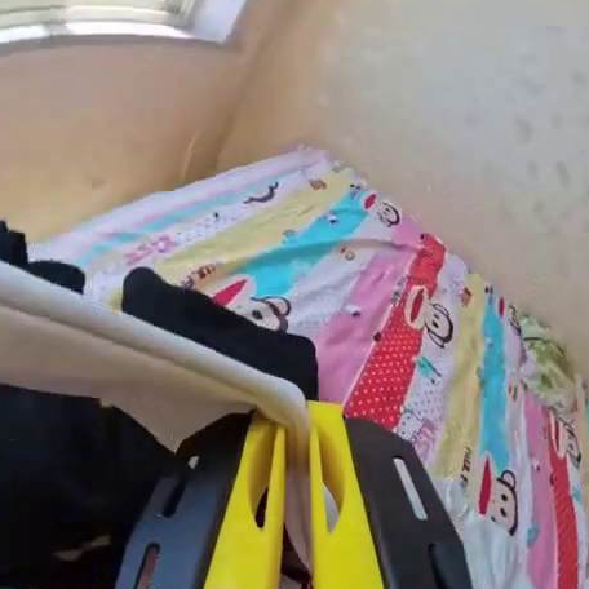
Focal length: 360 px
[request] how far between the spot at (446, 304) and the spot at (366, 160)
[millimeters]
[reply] I get 716 millimeters.
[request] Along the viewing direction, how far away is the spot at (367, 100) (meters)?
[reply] Approximately 1.384 meters.
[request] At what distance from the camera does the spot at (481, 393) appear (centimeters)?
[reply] The spot at (481, 393) sits about 83.8 centimeters away.
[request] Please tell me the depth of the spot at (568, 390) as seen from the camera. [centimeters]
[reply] Maybe 103.7 centimeters.
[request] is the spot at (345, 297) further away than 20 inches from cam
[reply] Yes.
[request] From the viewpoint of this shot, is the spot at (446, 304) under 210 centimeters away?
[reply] Yes.
